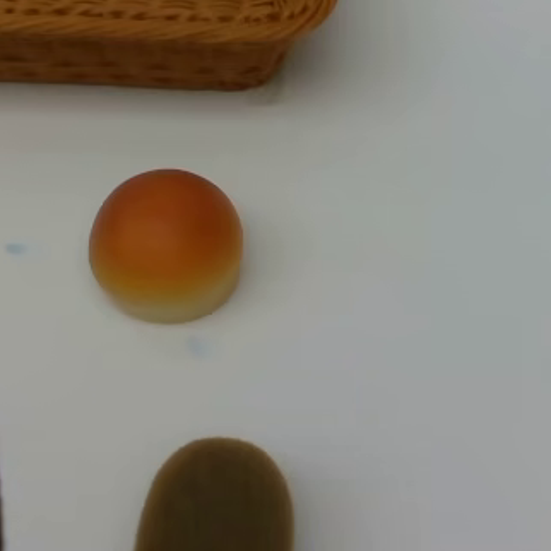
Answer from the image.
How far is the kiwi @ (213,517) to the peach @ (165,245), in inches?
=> 4.7 in
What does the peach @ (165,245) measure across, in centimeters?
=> 6.5 cm
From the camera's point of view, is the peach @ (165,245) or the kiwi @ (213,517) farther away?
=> The peach
